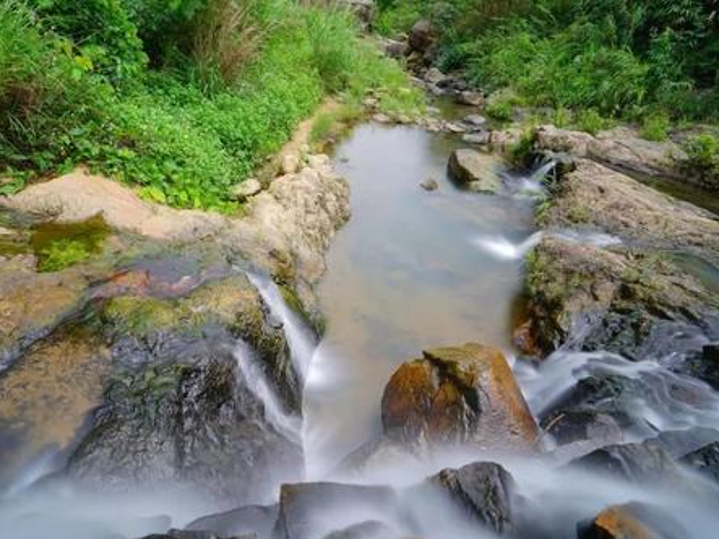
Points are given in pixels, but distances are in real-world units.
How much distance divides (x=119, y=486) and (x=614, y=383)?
308cm

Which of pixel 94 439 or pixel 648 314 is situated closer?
pixel 94 439

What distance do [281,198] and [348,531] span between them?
3.16m

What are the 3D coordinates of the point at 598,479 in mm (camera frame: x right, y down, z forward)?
(1171, 1047, 2489)

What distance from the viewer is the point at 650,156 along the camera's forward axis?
325 inches

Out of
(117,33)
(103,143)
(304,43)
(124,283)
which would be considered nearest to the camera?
(124,283)

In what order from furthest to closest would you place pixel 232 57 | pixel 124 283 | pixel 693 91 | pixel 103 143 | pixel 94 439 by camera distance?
pixel 693 91 > pixel 232 57 > pixel 103 143 > pixel 124 283 > pixel 94 439

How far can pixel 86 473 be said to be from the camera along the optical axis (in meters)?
1.91

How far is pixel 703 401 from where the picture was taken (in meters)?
3.32

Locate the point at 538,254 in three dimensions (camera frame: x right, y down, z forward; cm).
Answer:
(176, -17, 483)

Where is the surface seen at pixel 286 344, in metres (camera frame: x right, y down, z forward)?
(-0.51, 0.50, 2.99)

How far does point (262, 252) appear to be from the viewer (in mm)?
3600

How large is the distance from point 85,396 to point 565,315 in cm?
353

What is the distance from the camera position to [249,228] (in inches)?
147

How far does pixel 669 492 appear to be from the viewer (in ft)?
7.87

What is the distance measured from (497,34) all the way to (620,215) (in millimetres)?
12668

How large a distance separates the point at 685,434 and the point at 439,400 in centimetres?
146

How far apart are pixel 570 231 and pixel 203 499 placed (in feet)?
16.4

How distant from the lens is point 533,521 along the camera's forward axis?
225 cm

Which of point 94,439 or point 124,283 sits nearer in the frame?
point 94,439

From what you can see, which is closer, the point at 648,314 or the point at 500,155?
the point at 648,314

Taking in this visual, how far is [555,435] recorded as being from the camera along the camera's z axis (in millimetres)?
2965

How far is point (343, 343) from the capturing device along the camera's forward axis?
3.66 meters
